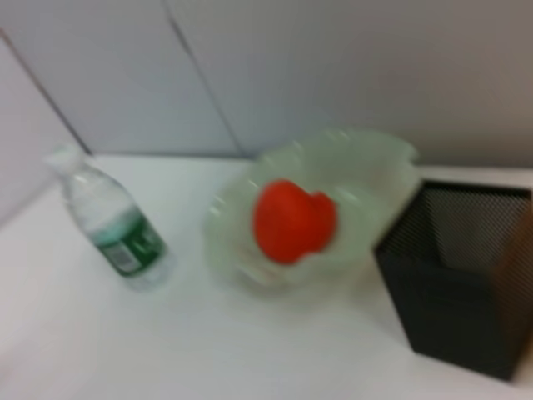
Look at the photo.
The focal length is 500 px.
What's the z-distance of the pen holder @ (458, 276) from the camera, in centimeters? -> 27.6
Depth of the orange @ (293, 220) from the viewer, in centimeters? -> 46.2
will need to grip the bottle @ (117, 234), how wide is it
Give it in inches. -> 2.4
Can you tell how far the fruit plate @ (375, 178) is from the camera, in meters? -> 0.515
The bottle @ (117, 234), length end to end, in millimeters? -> 173
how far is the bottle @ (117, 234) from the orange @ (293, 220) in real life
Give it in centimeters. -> 18.2
